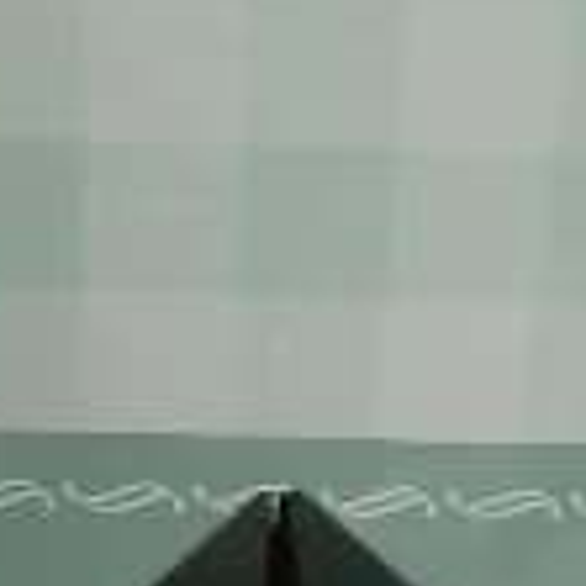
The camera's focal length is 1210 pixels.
- Compute the depth of point column 182, row 176 in camera coordinates.
- 324 mm
- Point column 224, row 293 to point column 483, row 578, how far?
- 115 mm
- what depth is point column 224, row 293 at
- 333 mm
